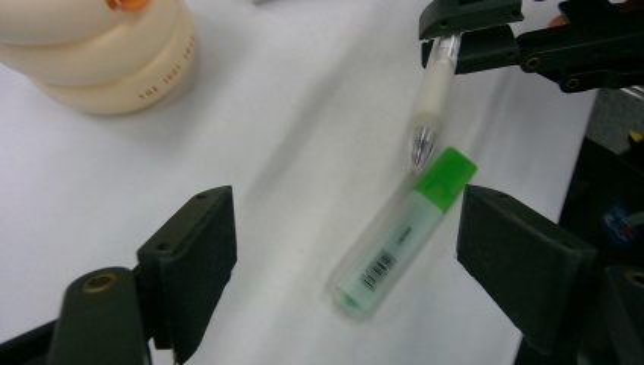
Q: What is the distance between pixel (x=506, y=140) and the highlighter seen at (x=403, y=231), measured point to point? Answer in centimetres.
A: 11
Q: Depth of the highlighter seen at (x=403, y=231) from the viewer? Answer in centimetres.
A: 19
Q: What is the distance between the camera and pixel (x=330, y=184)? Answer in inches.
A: 8
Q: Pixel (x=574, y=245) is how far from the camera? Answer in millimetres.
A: 66
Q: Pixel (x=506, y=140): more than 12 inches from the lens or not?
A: No
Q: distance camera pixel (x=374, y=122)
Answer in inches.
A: 9
